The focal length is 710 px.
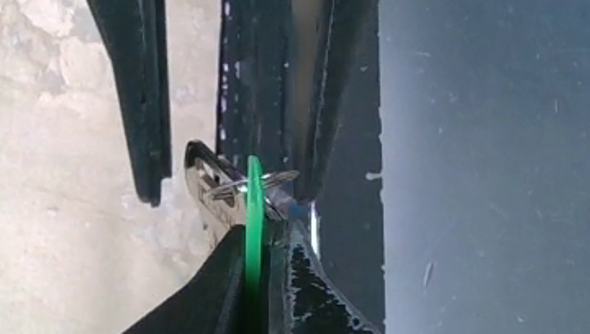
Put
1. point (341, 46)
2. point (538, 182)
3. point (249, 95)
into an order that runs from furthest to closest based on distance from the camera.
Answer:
point (538, 182) → point (249, 95) → point (341, 46)

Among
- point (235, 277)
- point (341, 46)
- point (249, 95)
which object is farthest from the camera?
point (249, 95)

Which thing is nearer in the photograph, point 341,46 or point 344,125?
point 341,46

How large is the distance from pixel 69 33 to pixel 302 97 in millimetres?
338

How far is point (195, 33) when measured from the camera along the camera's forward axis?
1.574ft

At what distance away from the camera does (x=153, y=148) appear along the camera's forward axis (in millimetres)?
149

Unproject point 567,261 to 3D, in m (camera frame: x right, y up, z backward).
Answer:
(0.198, -0.067, -0.515)

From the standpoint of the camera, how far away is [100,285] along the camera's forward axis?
432 mm

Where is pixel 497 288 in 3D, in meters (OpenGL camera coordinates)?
(0.140, -0.084, -0.496)

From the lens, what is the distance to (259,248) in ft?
0.402

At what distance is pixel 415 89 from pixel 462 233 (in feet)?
0.352

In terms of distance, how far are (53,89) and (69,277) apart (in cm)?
11.8

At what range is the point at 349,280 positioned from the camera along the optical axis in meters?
0.468

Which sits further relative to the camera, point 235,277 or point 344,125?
point 344,125

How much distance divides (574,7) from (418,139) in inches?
7.47

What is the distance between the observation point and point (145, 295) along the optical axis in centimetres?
43.8

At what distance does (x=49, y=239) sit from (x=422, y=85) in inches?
10.74

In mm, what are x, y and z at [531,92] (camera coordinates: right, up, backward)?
(181, 58, -536)

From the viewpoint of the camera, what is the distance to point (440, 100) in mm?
513

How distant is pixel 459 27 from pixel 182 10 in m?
0.208

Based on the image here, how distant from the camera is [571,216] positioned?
1.718 feet

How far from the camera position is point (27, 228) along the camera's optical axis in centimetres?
42.6

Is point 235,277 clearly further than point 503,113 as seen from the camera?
No
